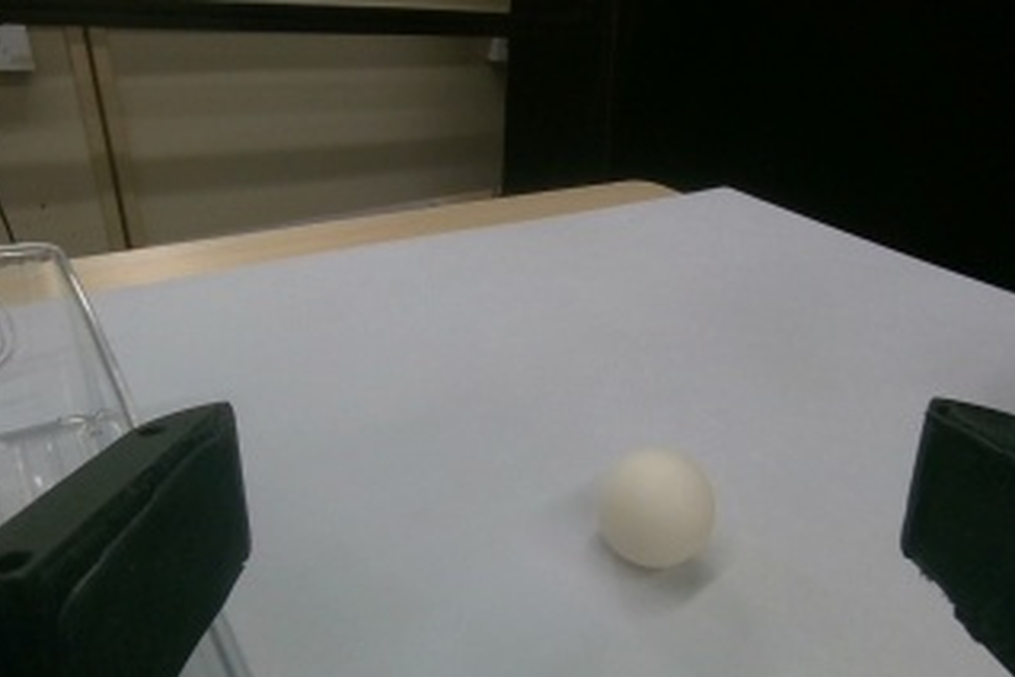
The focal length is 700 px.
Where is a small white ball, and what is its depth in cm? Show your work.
Pixel: (655, 515)
Opposite edges: (657, 451), (657, 566)
Size in pixels = 566 - 451 = 115 px
True size ≈ 3.7 cm
Depth = focal length × true size / size in pixels = 700 × 3.7 / 115 = 22.5 cm
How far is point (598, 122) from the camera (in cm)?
132.7
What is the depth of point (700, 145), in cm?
117.8
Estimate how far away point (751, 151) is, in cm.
109.3
